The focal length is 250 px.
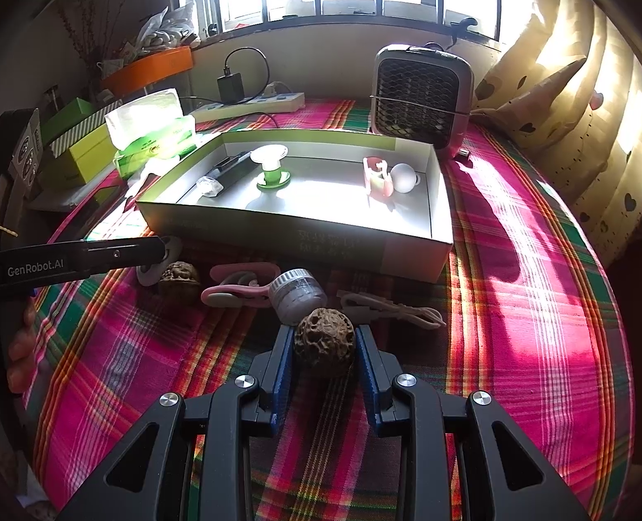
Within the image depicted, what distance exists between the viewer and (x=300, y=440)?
0.095 m

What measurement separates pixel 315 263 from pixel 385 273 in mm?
44

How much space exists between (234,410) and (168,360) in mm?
88

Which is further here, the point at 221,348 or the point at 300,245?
the point at 300,245

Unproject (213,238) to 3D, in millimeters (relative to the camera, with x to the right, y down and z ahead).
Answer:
(-79, -16, 175)

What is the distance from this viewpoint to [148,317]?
0.141 m

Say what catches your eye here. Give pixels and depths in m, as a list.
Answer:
- open box [306, 236]: 0.145 m

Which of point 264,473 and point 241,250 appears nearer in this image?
point 264,473

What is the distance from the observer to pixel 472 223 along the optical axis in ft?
0.615

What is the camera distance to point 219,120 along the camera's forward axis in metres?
0.431

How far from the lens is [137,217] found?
22.1 cm

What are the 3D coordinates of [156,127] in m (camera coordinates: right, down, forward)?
(-0.256, -0.211, 0.295)

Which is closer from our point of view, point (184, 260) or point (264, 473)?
point (264, 473)

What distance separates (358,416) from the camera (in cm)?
10.2

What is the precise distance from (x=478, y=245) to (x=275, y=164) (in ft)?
0.604

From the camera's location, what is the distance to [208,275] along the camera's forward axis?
0.533ft

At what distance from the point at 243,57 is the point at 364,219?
0.618m

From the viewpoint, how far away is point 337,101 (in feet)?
1.530
